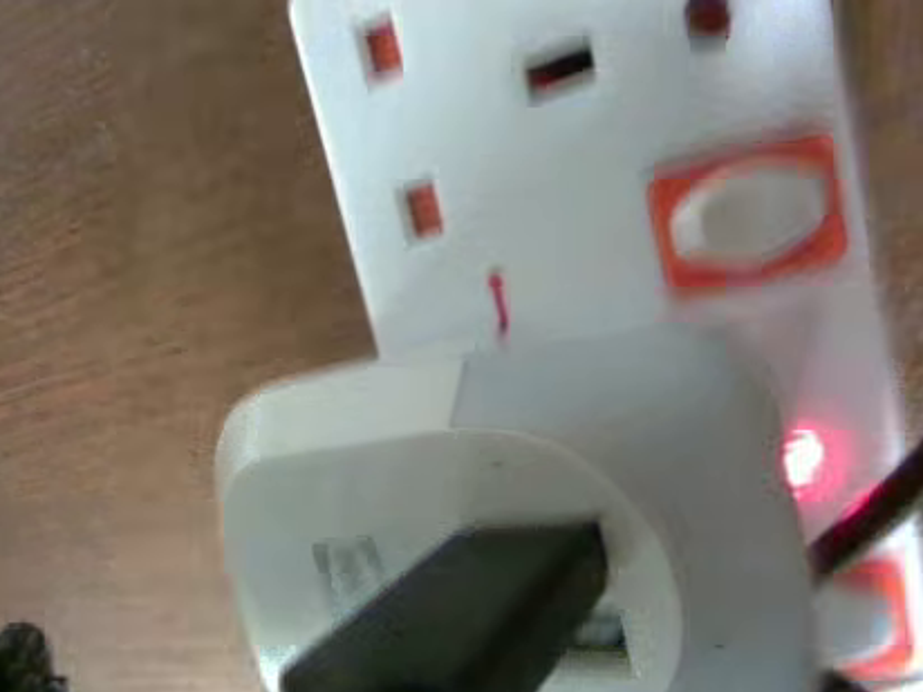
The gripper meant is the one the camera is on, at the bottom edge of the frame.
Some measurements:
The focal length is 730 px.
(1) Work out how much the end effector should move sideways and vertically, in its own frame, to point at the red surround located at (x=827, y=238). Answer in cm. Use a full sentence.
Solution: Aligning the claw with the red surround located at (x=827, y=238) in the end effector's frame takes 5.2 centimeters to the right and 5.3 centimeters up.
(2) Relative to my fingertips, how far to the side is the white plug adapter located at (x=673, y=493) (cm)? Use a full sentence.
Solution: The horizontal offset in the image from the tool tip to the white plug adapter located at (x=673, y=493) is 2.5 centimeters to the right.
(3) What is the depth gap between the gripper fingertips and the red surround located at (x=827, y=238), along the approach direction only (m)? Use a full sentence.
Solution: Along the tool axis, the red surround located at (x=827, y=238) sits beyond the tool tip by 0.016 meters.
